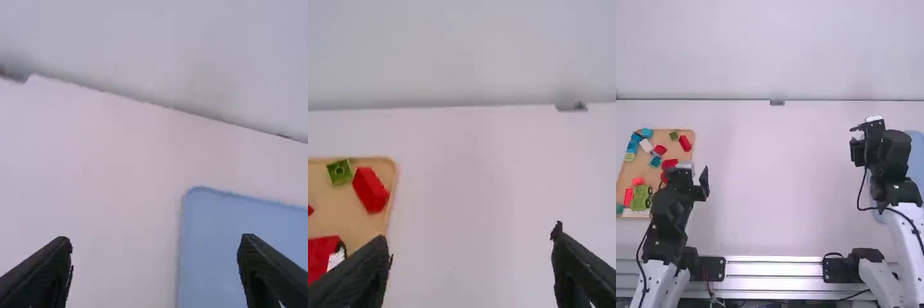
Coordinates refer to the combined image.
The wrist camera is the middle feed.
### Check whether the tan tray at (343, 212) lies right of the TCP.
Nope

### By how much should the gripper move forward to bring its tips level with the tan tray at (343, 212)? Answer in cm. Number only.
20.4

